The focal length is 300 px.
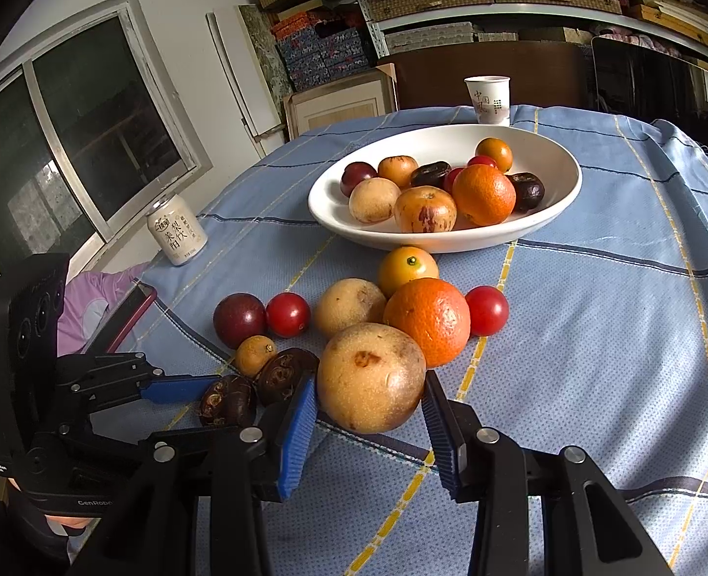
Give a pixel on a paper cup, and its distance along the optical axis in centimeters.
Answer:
(487, 98), 35.8 centimeters

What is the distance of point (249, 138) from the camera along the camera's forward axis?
139.6cm

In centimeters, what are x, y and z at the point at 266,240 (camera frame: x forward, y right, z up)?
(32.8, -9.9, 5.4)

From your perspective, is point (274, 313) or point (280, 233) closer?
point (274, 313)

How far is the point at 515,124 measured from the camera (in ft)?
1.248

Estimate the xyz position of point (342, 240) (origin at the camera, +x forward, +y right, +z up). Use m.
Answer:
(0.272, -0.011, 0.043)

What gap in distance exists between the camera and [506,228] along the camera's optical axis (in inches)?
6.28

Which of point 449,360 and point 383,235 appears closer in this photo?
point 449,360

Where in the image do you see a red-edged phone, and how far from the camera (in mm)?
(129, 311), 326 mm

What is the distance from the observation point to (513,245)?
200mm

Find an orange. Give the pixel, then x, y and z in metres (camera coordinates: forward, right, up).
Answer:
(428,321), at (0.131, 0.033, -0.015)

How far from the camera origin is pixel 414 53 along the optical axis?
39.30 inches

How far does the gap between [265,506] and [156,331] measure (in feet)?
0.803

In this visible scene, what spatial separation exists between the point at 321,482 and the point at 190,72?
163.5 centimetres

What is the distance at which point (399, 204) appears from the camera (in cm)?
20.4

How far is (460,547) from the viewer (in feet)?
0.273

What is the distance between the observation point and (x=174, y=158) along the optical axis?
118.6cm

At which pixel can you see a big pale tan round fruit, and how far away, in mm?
(372, 377), 103 mm

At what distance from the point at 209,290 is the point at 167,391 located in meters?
0.154

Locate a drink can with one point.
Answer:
(176, 233)

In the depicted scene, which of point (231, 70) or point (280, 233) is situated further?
point (231, 70)

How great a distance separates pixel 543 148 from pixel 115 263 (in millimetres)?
1363
